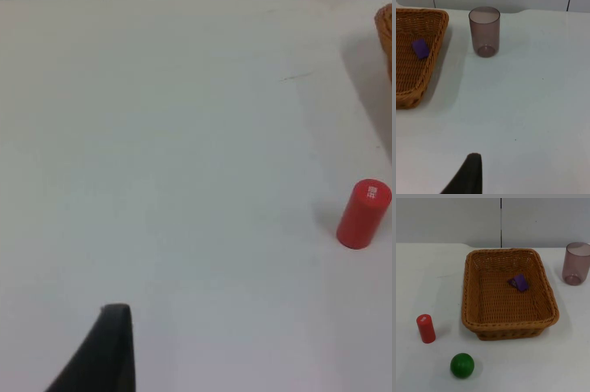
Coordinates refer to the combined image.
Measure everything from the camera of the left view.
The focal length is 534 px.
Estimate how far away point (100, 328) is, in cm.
13.0
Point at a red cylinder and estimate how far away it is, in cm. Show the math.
Pixel: (363, 213)
Edge pixels: (346, 246), (379, 181)
Size in the image = sqrt((379 - 346)**2 + (246 - 181)**2) = 73 px
Physical size ~ 6.4 cm
Distance = focal length * physical size / size in the image = 534 * 6.4 / 73 = 46.8 cm
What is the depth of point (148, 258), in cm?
46.3
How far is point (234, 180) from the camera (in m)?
0.518
